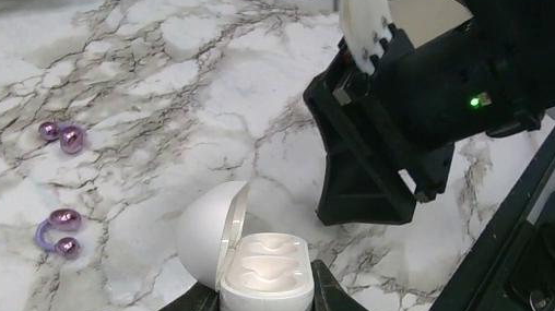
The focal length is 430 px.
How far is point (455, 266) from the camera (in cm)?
37.7
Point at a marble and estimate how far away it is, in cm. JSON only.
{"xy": [170, 56], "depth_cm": 38.4}
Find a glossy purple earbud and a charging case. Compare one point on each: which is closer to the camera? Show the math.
Glossy purple earbud: pixel (71, 134), depth ≈ 29.1 cm
Charging case: pixel (260, 272), depth ≈ 11.4 cm
Depths: 11.4 < 29.1
Answer: charging case
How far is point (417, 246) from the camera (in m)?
0.374
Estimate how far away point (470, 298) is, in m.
0.366
